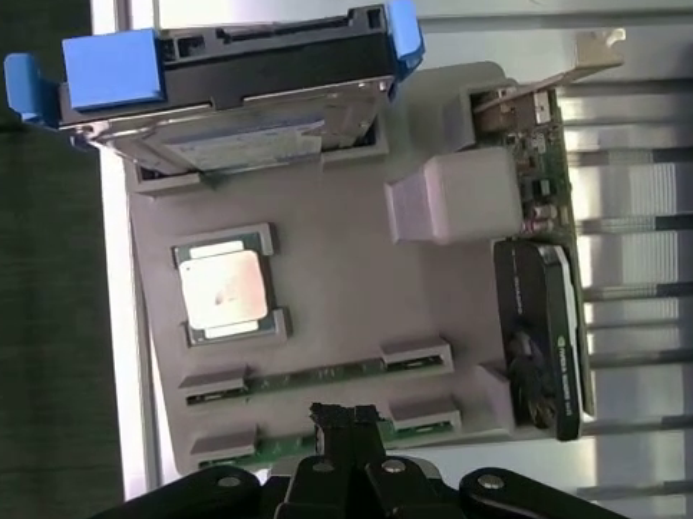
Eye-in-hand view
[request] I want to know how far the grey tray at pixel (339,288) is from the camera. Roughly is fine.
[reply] Depth: 317 mm.
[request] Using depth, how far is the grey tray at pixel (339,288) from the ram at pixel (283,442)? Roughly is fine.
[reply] Just about 91 mm.
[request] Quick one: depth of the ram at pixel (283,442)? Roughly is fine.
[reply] 314 mm or so.
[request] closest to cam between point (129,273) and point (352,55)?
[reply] I'd say point (352,55).
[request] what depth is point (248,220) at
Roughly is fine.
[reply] The depth is 312 mm.
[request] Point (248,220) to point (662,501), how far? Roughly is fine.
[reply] roughly 299 mm
